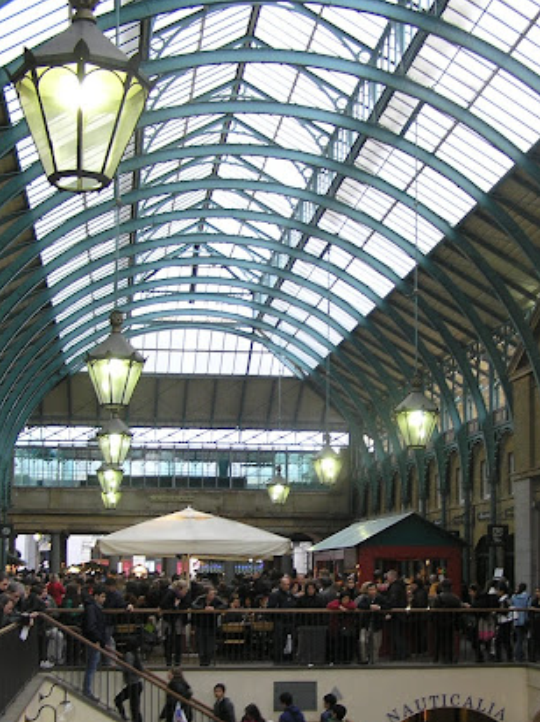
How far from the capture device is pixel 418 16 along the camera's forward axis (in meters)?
22.9

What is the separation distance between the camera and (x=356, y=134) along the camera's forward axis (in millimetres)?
31852

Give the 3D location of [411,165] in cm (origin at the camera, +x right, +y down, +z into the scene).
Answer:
(361, -499, 3247)

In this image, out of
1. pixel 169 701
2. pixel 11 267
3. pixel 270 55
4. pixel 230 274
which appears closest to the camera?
pixel 169 701

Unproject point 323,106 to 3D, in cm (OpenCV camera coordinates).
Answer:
(142, -670, 3364)

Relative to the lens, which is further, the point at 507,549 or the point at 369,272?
the point at 369,272

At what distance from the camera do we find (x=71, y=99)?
6.37 m

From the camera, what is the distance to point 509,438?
118 ft

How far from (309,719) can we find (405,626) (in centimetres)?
263

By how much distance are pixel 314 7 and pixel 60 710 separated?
1611cm

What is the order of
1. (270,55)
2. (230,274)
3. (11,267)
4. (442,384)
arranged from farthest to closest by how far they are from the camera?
(230,274), (442,384), (11,267), (270,55)

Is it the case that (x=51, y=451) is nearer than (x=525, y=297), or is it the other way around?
(x=525, y=297)

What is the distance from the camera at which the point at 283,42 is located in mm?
31614

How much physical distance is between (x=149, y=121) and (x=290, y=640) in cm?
1147

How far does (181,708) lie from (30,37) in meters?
12.0

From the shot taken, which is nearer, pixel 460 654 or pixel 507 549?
pixel 460 654

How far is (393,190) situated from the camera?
3083cm

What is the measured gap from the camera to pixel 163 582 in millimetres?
25496

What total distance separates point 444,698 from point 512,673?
4.90ft

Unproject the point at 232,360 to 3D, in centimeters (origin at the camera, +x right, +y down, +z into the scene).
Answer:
(-192, -3, 6459)

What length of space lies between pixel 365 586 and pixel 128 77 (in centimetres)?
1996

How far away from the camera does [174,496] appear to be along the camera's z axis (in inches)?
2436

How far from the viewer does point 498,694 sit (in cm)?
2446
